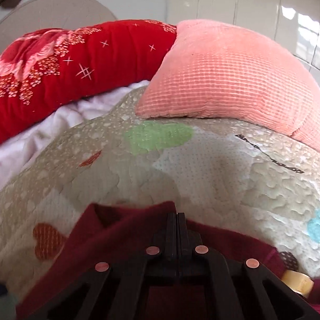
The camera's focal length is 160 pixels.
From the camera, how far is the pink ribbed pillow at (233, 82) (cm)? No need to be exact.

The depth is 20 cm.

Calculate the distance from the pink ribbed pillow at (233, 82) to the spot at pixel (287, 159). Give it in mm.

The distance is about 130 mm.

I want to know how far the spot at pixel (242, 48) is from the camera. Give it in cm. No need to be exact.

Roughly 17 cm.

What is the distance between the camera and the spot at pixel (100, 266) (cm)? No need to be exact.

Estimated at 6 cm.

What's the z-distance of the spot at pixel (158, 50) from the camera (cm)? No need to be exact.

34 cm.

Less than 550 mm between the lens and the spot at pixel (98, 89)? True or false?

True.

